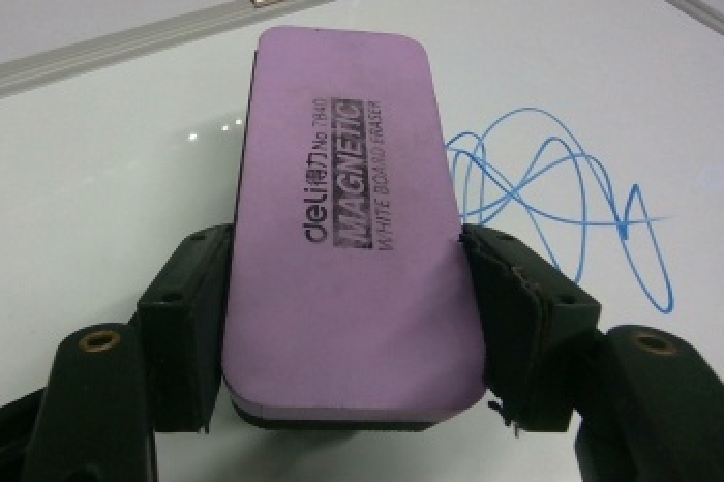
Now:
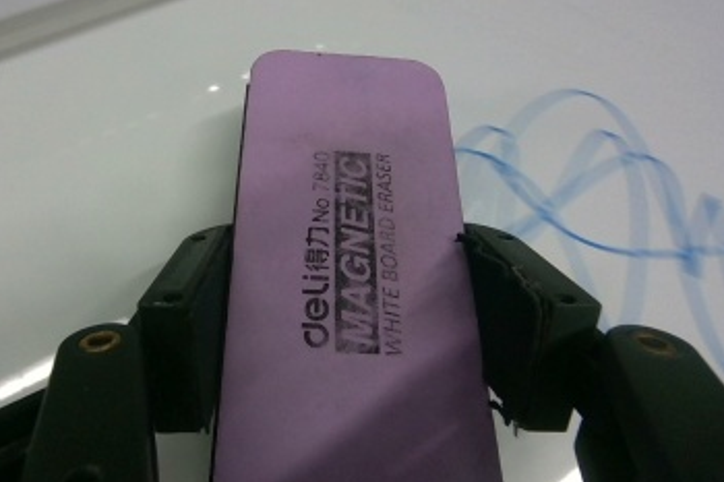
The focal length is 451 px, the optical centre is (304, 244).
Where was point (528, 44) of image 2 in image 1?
[488, 73]
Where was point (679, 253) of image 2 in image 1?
[615, 224]
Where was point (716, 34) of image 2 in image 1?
[630, 71]
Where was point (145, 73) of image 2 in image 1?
[181, 85]
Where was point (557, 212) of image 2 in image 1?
[518, 191]
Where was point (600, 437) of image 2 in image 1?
on the gripper
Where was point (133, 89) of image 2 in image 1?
[172, 97]
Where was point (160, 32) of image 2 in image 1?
[192, 55]
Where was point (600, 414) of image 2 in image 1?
on the gripper
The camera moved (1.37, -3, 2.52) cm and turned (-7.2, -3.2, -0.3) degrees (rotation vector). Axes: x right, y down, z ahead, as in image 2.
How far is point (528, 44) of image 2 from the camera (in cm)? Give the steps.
Match in image 1: (488, 73)
Lens distortion: small
Without the rotation = (488, 73) rotated by (7.2, 3.2, 0.3) degrees = (531, 0)
Shift in y = 0 - 44 = -44 px
Pixels from centre = 0 - 244 = -244 px
Depth = (focal length · move down - pixels from centre · move ahead) / shift = (451 · (-3) - (-244) · 2.52) / (-44) = (-1353 - (-614.88)) / (-44) = -738.12 / (-44) = 16.8 cm
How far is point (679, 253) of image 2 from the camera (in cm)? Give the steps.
Match in image 1: (615, 224)
Lens distortion: small
Without the rotation = (615, 224) rotated by (7.2, 3.2, 0.3) degrees = (659, 166)
Shift in y = 166 - 253 = -87 px
Pixels from centre = 166 - 244 = -78 px
Depth = (focal length · move down - pixels from centre · move ahead) / shift = (451 · (-3) - (-78) · 2.52) / (-87) = (-1353 - (-196.56)) / (-87) = -1156.44 / (-87) = 13.3 cm
